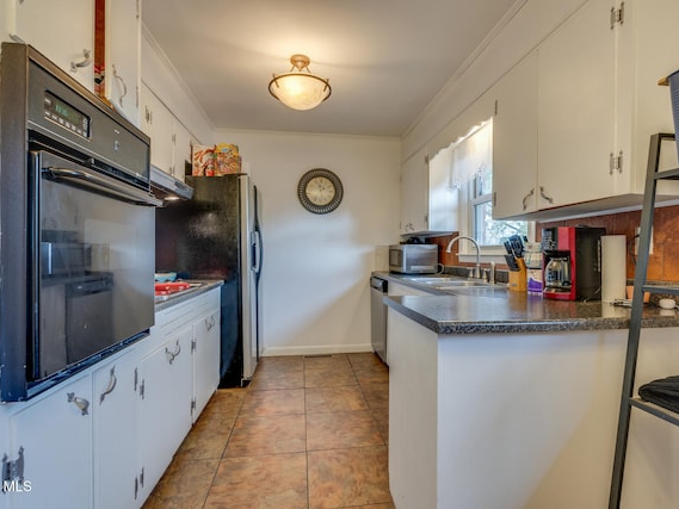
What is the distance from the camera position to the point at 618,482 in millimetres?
1050

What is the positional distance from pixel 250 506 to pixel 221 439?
2.08 ft

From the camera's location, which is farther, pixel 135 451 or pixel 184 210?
pixel 184 210

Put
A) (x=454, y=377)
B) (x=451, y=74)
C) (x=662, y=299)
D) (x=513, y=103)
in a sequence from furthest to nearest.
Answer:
1. (x=451, y=74)
2. (x=513, y=103)
3. (x=662, y=299)
4. (x=454, y=377)

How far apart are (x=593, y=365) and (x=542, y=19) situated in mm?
1514

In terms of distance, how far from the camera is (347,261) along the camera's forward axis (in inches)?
157

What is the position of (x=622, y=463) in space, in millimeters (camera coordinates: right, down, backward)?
(845, 623, -1039)

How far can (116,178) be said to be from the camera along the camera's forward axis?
1.17 m

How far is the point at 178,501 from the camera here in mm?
1625

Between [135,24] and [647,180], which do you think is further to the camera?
[135,24]

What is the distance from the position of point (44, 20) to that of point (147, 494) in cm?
173

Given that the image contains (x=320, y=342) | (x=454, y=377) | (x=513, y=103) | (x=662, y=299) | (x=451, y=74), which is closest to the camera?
(x=454, y=377)

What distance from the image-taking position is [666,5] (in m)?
1.16

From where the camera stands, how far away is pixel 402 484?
4.43 ft

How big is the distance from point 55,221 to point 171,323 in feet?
3.55

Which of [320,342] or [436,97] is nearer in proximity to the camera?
[436,97]

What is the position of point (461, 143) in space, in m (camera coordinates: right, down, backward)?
(0.93, -0.85, -2.71)

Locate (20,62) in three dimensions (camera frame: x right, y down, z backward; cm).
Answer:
(-68, -41, -79)

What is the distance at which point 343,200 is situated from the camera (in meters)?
3.98

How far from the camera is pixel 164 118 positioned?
8.21ft

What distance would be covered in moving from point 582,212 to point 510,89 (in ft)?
2.42

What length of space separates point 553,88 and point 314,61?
1512 mm

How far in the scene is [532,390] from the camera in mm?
1073
